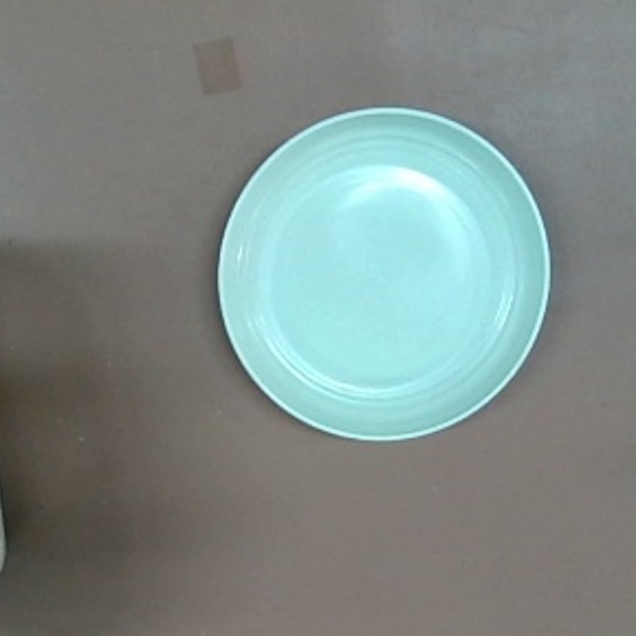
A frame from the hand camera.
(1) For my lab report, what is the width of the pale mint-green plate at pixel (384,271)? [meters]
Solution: 0.201 metres, roughly.
